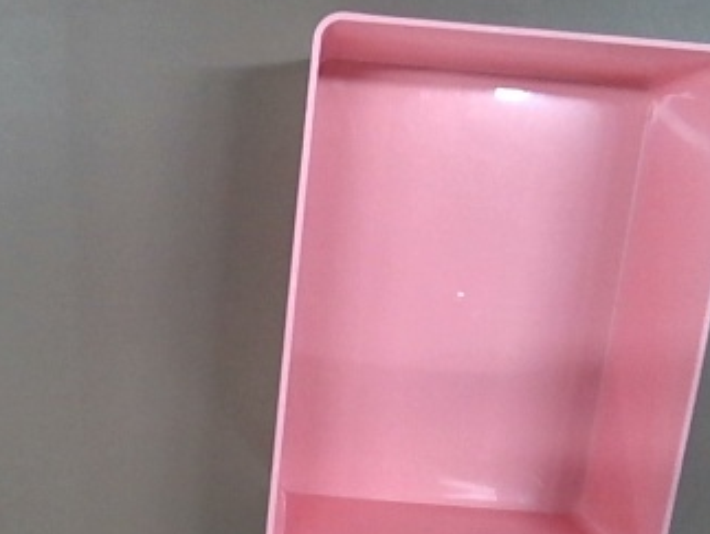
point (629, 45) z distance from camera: 50.1 centimetres
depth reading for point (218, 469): 58.9 centimetres
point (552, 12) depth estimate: 58.3 centimetres
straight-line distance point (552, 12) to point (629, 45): 9.5 centimetres
